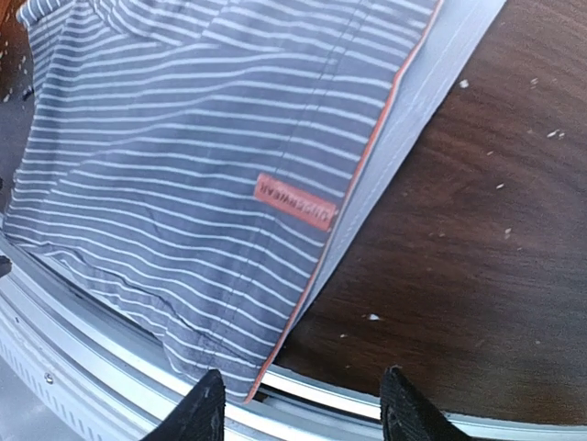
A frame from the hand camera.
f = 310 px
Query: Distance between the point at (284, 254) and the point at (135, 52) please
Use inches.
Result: 4.9 inches
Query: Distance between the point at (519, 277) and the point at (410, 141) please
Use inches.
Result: 2.6 inches
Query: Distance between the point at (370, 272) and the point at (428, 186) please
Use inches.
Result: 1.5 inches
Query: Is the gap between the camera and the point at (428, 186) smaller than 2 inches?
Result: no
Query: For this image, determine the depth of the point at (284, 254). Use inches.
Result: 4.5 inches
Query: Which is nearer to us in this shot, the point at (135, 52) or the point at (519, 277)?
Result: the point at (519, 277)
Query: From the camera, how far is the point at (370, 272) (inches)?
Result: 4.3 inches
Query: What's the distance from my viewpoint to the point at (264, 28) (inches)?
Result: 4.3 inches
